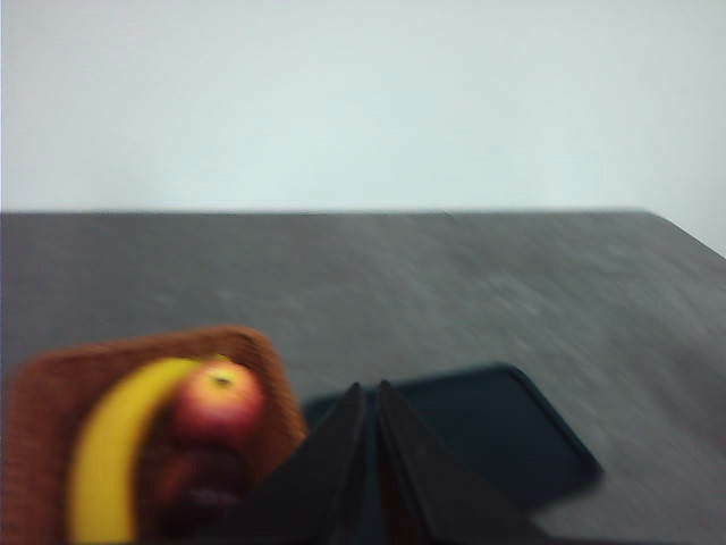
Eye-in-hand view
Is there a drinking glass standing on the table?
No, there is no drinking glass on the table.
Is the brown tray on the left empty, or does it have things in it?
It has things in it
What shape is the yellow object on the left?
Long and curved
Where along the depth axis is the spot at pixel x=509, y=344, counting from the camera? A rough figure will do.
0.65 meters
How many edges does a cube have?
A cube has twelve edges.
